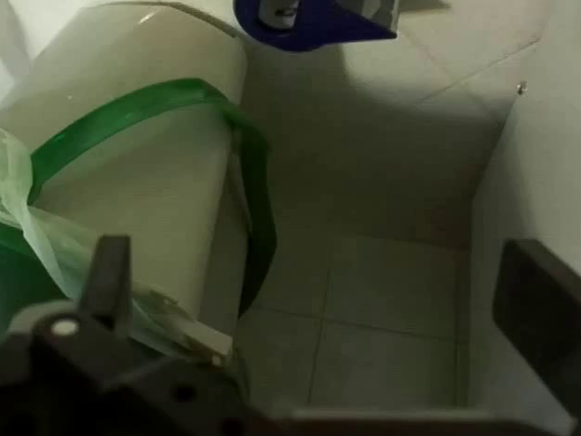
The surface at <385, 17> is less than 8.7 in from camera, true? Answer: No.
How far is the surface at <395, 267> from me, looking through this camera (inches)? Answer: The depth is 24.7 in.
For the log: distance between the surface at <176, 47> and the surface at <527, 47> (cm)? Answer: 22.1 cm or so.
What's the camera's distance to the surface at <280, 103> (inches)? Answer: It's 20.8 in away.
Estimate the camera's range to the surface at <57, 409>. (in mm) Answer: Looks like 111 mm.
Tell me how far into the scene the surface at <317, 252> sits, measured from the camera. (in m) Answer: Roughly 0.636 m.
